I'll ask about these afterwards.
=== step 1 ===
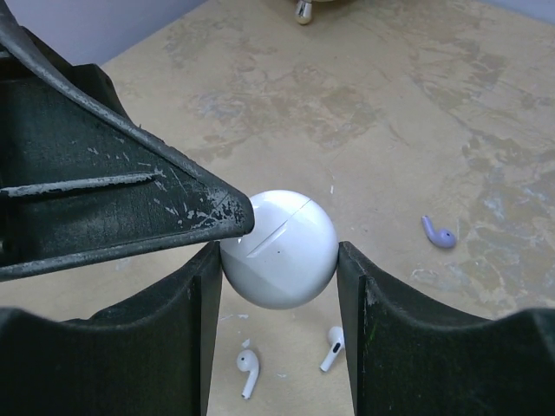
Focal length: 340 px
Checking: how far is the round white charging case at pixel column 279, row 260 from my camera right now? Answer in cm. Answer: ~13.2 cm.
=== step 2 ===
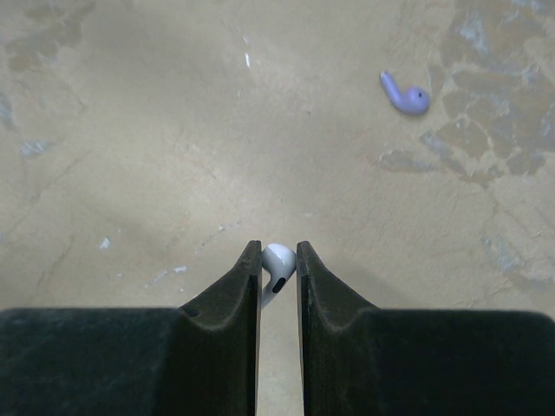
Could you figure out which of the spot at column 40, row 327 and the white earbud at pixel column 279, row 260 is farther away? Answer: The white earbud at pixel column 279, row 260.
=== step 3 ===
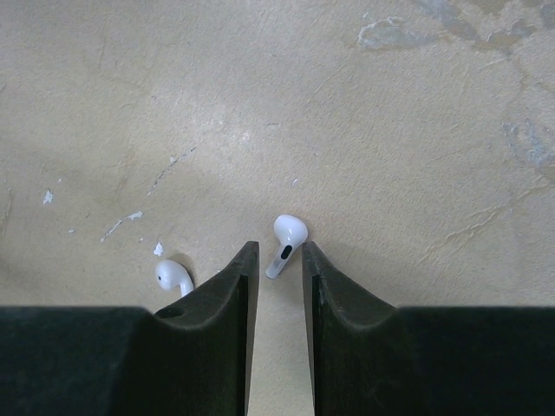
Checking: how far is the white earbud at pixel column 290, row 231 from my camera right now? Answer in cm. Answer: ~16.1 cm.
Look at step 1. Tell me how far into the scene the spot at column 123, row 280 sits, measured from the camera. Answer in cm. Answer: ~31.9 cm.
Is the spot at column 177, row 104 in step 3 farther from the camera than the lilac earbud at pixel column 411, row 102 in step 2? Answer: No.
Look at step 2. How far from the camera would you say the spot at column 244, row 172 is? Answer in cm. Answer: ~21.5 cm.
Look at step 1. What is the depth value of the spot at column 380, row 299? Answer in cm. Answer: ~8.4 cm.
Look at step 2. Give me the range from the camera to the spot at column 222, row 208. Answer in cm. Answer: ~21.5 cm.
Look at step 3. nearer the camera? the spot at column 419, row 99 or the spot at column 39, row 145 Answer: The spot at column 419, row 99.
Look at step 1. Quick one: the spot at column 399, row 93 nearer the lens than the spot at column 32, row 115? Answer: No.
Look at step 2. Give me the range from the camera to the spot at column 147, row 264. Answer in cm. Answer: ~21.8 cm.
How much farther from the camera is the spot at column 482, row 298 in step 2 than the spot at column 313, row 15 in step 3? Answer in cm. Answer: 4.0 cm.
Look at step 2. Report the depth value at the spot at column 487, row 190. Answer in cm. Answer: ~19.7 cm.
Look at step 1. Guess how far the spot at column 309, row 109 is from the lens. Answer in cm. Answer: ~38.5 cm.
